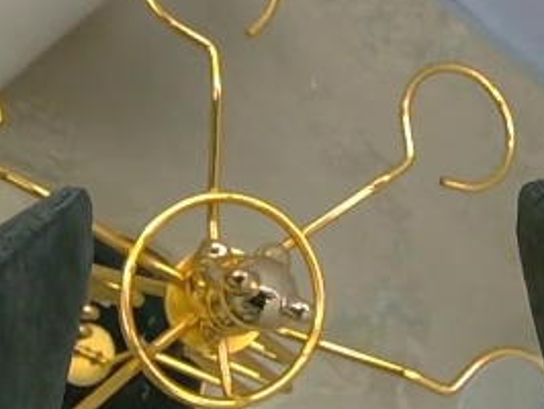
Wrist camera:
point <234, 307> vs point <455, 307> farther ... Point <455, 307>
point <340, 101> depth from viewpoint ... 63.3 cm
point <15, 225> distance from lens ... 12.7 cm
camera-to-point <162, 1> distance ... 59.8 cm
